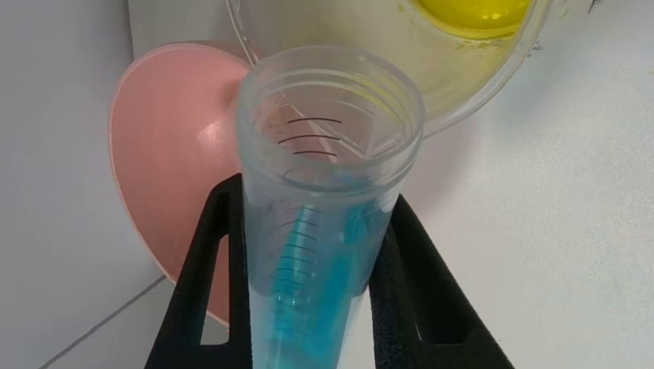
I want to know how far the point at (6, 365) is from the camera. Answer in mm.
=> About 302 mm.
What distance separates the point at (163, 244) from the camera? Answer in mm.
=> About 275 mm.
Could you tell me how far apart the point at (6, 365) and the point at (163, 244) really are? Answer in mm.
=> About 153 mm.
What depth would a depth sensor at the camera report for the point at (625, 238)? Answer in mm.
=> About 219 mm.
For this image, determine the depth of the point at (454, 56). Answer in mm.
=> About 215 mm.
How far back from the lens is the point at (134, 360)? Answer in mm.
=> About 433 mm.
depth of the point at (644, 107)
Answer in mm.
=> About 196 mm.
